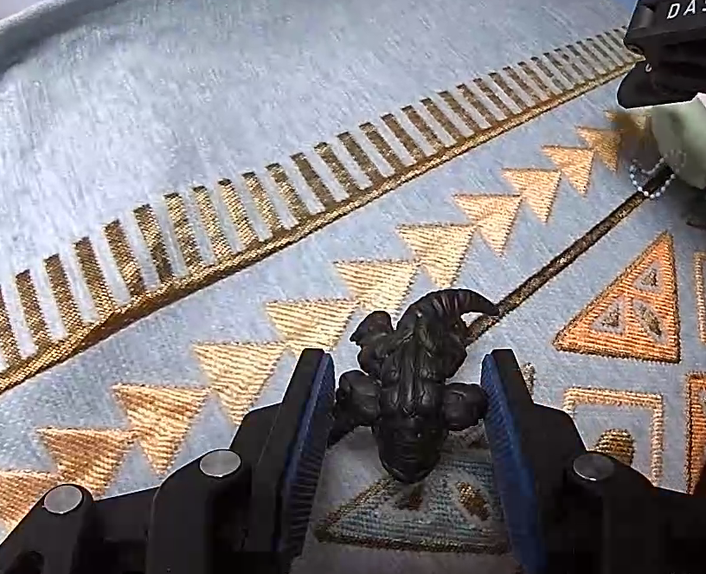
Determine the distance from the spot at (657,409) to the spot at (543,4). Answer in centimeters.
22.4 centimetres
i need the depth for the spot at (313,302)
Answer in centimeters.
16.1 centimetres
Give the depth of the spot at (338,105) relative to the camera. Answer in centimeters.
19.6 centimetres
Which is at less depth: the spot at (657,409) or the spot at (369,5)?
The spot at (657,409)
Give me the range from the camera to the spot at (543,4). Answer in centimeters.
25.5 centimetres
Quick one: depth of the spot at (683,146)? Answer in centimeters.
19.4 centimetres
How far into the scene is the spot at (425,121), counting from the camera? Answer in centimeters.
20.0 centimetres
